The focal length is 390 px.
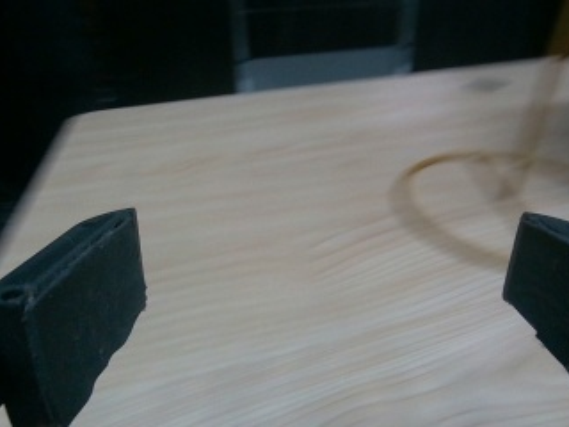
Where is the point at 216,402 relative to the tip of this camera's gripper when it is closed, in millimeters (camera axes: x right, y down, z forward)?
(-40, 75, 54)

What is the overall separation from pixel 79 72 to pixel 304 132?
1.24m

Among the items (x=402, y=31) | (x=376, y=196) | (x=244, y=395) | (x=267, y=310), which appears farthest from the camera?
(x=402, y=31)

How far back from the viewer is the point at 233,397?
169 mm

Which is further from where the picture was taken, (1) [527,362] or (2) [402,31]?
(2) [402,31]

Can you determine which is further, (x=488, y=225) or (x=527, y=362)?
(x=488, y=225)

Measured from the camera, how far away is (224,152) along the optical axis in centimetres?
39.1

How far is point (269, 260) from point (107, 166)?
0.735ft

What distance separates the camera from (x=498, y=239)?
253mm

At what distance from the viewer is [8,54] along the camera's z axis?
1161 millimetres

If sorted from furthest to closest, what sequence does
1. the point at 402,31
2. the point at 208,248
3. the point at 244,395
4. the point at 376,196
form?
1. the point at 402,31
2. the point at 376,196
3. the point at 208,248
4. the point at 244,395

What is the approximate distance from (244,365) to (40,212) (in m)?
0.23

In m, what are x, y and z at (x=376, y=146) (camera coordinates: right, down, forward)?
(0.091, -0.067, 0.384)

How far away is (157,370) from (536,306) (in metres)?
0.16

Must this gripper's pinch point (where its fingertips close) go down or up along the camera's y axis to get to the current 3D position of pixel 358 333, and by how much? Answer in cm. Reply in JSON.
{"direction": "down", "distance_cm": 5.3}

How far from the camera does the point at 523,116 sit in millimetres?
435

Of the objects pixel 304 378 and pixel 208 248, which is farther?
pixel 208 248

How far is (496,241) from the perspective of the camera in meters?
0.25

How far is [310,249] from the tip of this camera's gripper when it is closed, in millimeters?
141

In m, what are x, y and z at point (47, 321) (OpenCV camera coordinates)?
(-0.037, 0.017, 0.059)

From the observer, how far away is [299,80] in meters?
1.81

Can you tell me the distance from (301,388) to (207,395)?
0.137 ft

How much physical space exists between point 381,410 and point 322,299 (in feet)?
0.22

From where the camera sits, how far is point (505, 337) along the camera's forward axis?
18.8 cm

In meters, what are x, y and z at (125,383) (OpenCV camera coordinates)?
(-0.074, 0.079, 0.178)

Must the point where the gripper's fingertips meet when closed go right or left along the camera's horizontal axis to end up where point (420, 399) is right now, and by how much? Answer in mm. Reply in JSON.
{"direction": "right", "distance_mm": 48}

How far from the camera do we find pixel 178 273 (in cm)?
24.1
